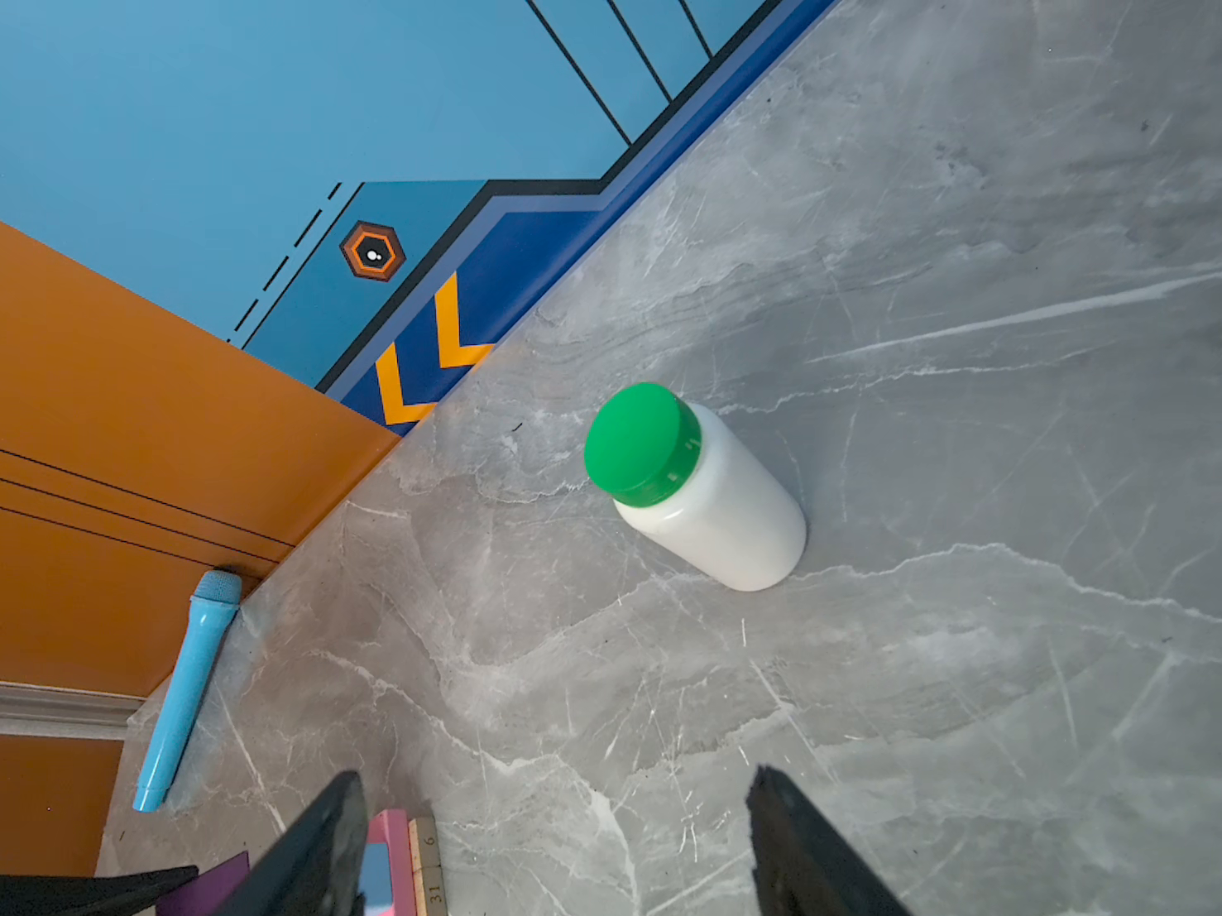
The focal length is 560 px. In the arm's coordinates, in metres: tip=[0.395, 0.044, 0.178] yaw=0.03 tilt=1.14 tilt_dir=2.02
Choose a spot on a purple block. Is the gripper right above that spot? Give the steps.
Purple block: at (186, 908)
Going straight down, the gripper lands at: (849, 806)
Gap right in the picture: about -0.250 m
Gap up in the picture: about -0.034 m
Picture right, in the arm's axes = (cos(yaw), sin(yaw)) = (cos(0.03), sin(0.03)) = (1.000, 0.030)
Picture up, in the arm's axes = (-sin(yaw), cos(yaw)) = (-0.030, 1.000)
Move = gap right * picture right + gap up * picture up = -0.250 * (1.000, 0.030) + (-0.034) * (-0.030, 1.000) = (-0.249, -0.042) m
Target = tip + move = (0.395, 0.044) + (-0.249, -0.042) = (0.146, 0.002) m
Length of the move = sqrt((-0.249)^2 + (-0.042)^2) = 0.253 m
Lined up (within 0.02 m)? 0.253 >= 0.02, so no
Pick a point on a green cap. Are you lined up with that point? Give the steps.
Green cap: at (644, 436)
Going straight down, the gripper lands at: (849, 806)
Gap right in the picture: about -0.009 m
Gap up in the picture: about 0.102 m
Picture right, in the arm's axes = (cos(yaw), sin(yaw)) = (cos(0.03), sin(0.03)) = (1.000, 0.030)
Picture up, in the arm's axes = (-sin(yaw), cos(yaw)) = (-0.030, 1.000)
Move = gap right * picture right + gap up * picture up = -0.009 * (1.000, 0.030) + 0.102 * (-0.030, 1.000) = (-0.012, 0.102) m
Target = tip + move = (0.395, 0.044) + (-0.012, 0.102) = (0.383, 0.146) m
Length of the move = sqrt((-0.012)^2 + 0.102^2) = 0.103 m
Lined up (within 0.02 m)? 0.103 >= 0.02, so no
